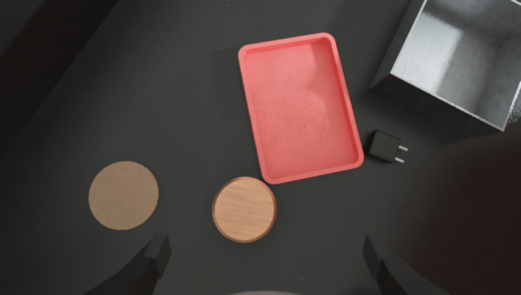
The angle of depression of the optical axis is 81°.
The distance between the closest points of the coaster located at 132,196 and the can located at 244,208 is 8 centimetres.
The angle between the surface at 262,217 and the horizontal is 0°.
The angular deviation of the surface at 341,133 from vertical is 90°.
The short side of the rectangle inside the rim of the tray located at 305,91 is 13 centimetres.
